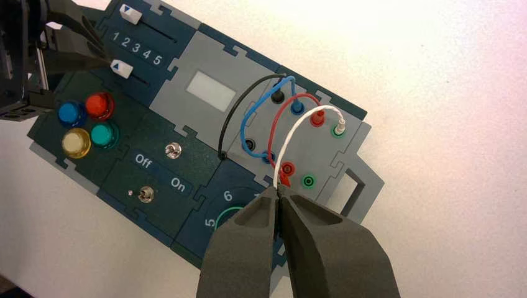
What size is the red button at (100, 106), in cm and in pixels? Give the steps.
True span ≈ 3.0 cm
Endpoints: (100, 92), (100, 120)
Span in the image = 120 − 92 = 28 px
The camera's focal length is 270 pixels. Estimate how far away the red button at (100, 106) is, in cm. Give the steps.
Distance = focal length × true span / span in the image = 270 × 3.0 / 28 = 28.9 cm
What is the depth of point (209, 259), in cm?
7.1
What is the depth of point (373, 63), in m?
0.345
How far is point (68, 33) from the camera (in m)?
0.212
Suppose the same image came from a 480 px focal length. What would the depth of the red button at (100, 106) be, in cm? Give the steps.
Distance = focal length × true span / span in the image = 480 × 3.0 / 28 = 51.4 cm
